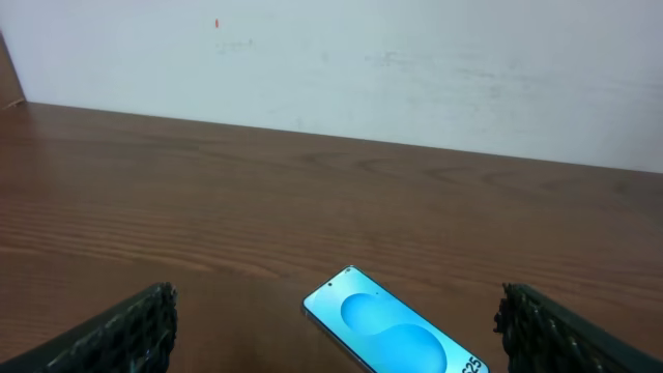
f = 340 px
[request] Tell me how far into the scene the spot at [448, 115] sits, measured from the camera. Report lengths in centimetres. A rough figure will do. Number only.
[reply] 60
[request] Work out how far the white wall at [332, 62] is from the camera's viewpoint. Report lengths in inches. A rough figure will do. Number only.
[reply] 22
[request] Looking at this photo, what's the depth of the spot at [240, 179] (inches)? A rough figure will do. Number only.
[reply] 18
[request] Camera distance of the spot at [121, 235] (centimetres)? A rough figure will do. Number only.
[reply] 34
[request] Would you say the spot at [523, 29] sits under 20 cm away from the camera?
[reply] No
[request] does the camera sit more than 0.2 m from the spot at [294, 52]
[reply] Yes
